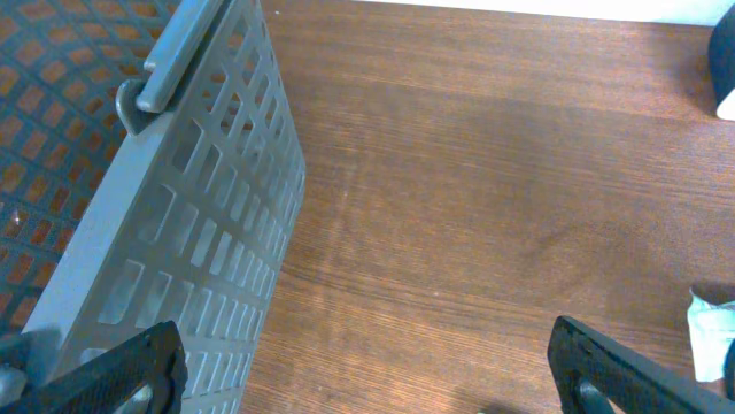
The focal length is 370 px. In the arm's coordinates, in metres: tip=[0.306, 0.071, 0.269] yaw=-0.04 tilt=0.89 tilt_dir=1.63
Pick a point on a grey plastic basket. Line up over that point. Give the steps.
Grey plastic basket: at (172, 258)
Where the gripper would land: (404, 368)
Offset right in the picture: about -0.108 m
Offset up in the picture: about 0.046 m
Picture right, in the arm's axes = (cos(yaw), sin(yaw)) = (cos(-0.04), sin(-0.04)) = (0.999, -0.040)
Picture up, in the arm's axes = (-sin(yaw), cos(yaw)) = (0.040, 0.999)
Move = offset right * picture right + offset up * picture up = -0.108 * (0.999, -0.040) + 0.046 * (0.040, 0.999) = (-0.106, 0.050) m
New position = tip + move = (0.306, 0.071) + (-0.106, 0.050) = (0.200, 0.121) m
Length of the move = sqrt((-0.106)^2 + 0.050^2) = 0.117 m
Already lined up (within 0.02 m)? 0.117 >= 0.02, so no
